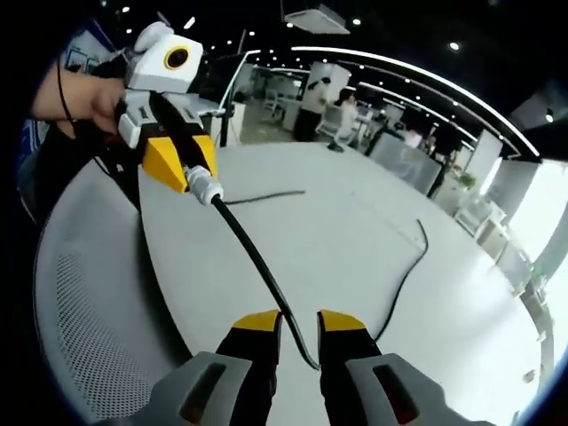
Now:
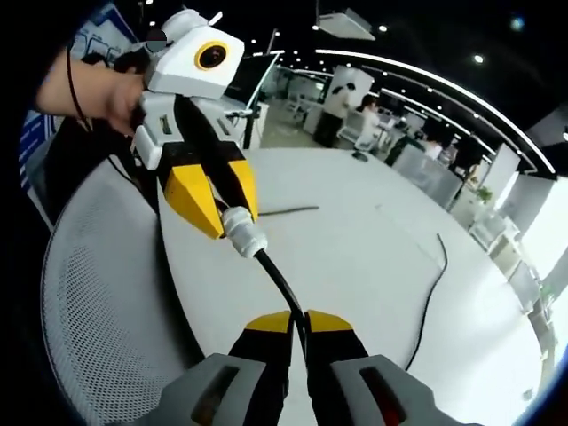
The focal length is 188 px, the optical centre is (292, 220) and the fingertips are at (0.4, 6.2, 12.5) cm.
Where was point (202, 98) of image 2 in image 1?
[171, 93]
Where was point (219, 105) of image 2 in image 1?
[186, 97]
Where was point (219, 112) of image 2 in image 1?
[185, 102]
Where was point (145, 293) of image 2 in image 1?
[130, 289]
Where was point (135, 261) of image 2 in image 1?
[119, 255]
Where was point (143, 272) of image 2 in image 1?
[128, 268]
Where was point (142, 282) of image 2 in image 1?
[127, 278]
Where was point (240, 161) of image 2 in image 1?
[202, 136]
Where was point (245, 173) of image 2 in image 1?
[205, 143]
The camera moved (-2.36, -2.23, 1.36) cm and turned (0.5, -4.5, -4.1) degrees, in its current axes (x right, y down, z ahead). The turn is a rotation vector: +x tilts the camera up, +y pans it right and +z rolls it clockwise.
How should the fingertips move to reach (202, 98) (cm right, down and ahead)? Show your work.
Match in image 1: (171, 93)
Lens distortion: too large to triangulate
Depth: about 13.4 cm
Right of the camera: about -8.4 cm
Down from the camera: about -11.4 cm
From the fingertips = (right, down, depth) - fingertips = (-8.4, -11.4, 13.4) - (0.4, 6.2, 12.5) = (-8.8, -17.6, 0.9) cm
Between the fingers? no
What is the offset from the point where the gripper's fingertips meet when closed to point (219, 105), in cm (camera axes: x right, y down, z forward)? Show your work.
Match in image 1: (186, 97)
Lens distortion: too large to triangulate
Depth: about 15.2 cm
Right of the camera: about -7.3 cm
Down from the camera: about -11.6 cm
From the fingertips = (right, down, depth) - fingertips = (-7.3, -11.6, 15.2) - (0.4, 6.2, 12.5) = (-7.7, -17.8, 2.7) cm
Between the fingers? no
